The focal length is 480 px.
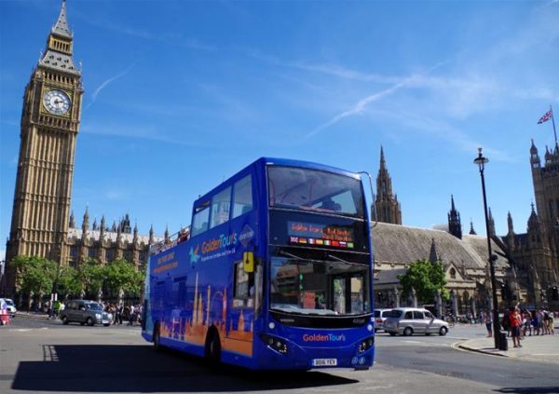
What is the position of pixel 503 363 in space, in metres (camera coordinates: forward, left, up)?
(14.12, -6.63, -4.93)

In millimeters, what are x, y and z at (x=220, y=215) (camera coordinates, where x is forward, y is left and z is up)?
(12000, 1487, -468)

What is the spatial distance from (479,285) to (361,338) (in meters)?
65.7

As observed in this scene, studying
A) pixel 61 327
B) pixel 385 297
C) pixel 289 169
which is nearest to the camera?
pixel 289 169

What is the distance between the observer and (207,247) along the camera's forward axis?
1241 cm

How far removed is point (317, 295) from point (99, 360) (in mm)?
7240

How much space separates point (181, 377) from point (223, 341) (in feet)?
3.80

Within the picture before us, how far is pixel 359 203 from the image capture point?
10.8 metres

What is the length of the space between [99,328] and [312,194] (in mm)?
27535

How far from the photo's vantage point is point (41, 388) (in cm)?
851

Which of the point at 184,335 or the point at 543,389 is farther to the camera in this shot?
the point at 184,335

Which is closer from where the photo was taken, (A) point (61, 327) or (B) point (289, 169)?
(B) point (289, 169)

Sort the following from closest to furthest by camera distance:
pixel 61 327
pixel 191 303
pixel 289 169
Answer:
pixel 289 169, pixel 191 303, pixel 61 327

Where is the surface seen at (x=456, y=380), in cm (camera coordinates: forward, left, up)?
(1022, -378, -393)

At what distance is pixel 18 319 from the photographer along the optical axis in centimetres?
4434

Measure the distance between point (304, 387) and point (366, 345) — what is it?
164 cm

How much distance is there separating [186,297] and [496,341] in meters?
13.0

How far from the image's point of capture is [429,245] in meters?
78.9

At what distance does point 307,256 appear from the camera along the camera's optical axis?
9672mm

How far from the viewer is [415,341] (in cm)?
2383

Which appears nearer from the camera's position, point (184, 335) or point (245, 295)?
point (245, 295)

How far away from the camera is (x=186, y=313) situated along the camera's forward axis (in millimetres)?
13305

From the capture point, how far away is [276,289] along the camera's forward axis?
30.5 feet
